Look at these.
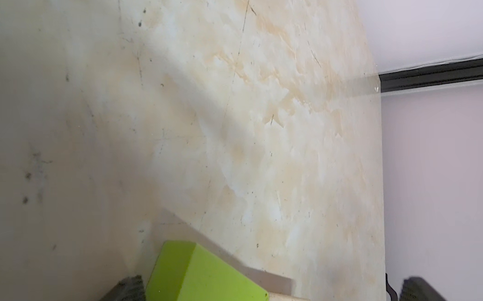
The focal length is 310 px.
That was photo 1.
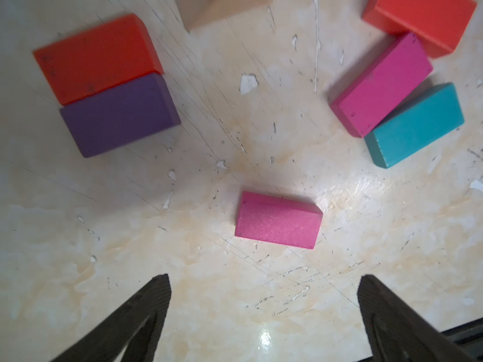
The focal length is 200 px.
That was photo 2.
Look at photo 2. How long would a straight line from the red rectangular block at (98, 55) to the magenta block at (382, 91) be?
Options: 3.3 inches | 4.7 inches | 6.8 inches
6.8 inches
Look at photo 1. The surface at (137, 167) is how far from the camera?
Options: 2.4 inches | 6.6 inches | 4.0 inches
4.0 inches
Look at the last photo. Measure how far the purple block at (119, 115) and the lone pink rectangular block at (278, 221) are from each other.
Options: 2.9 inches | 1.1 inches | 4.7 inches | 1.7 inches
4.7 inches
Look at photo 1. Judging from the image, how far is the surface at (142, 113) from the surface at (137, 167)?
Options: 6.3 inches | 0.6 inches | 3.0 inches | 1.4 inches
0.6 inches
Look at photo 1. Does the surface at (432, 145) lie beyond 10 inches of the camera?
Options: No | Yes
Yes
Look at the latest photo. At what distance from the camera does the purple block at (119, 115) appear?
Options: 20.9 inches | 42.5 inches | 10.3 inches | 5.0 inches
5.0 inches
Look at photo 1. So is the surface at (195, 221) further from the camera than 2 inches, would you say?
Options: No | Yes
Yes
